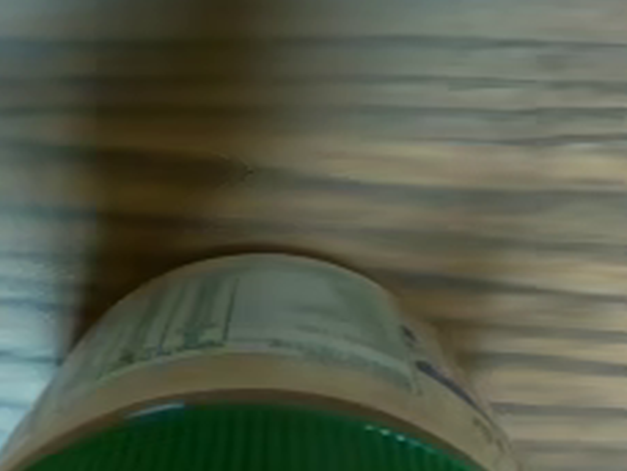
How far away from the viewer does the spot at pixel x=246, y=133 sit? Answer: Approximately 13 centimetres.
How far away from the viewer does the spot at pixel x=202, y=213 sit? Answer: Approximately 13 centimetres.
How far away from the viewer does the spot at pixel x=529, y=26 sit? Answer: Approximately 12 centimetres.
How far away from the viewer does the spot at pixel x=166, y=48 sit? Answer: Approximately 12 centimetres.
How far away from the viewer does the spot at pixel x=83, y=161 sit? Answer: Approximately 12 centimetres.
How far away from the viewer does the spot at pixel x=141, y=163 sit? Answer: Approximately 13 centimetres.
